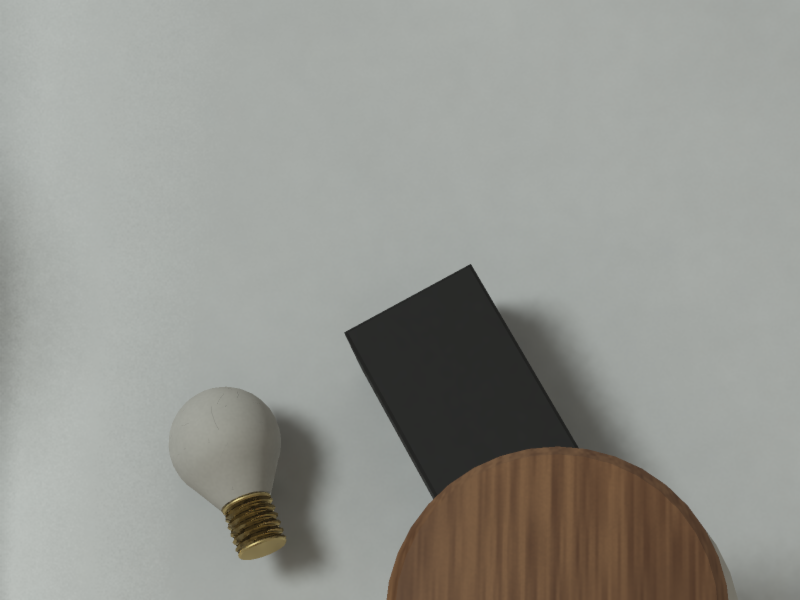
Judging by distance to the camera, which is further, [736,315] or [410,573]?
[736,315]

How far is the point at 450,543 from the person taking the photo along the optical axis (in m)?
0.367

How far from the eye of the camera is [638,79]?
0.508 m

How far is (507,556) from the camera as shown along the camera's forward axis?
365mm

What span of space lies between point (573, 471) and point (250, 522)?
11.7 cm

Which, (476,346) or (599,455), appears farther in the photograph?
(476,346)

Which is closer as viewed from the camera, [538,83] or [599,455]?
[599,455]

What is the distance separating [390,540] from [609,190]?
0.100 metres

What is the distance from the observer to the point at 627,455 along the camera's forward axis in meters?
0.476

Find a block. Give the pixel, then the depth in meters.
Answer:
(455, 380), 0.458 meters

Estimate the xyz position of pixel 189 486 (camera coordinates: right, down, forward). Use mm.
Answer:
(-48, 43, 473)

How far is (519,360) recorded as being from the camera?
0.458 metres

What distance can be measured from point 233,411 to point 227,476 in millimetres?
15

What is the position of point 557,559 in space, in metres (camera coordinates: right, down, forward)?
(0.028, 0.046, 0.364)

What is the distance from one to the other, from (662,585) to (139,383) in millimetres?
178

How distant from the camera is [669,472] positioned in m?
0.473

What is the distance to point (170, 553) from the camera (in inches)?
18.98

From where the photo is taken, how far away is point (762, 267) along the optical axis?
0.487 meters
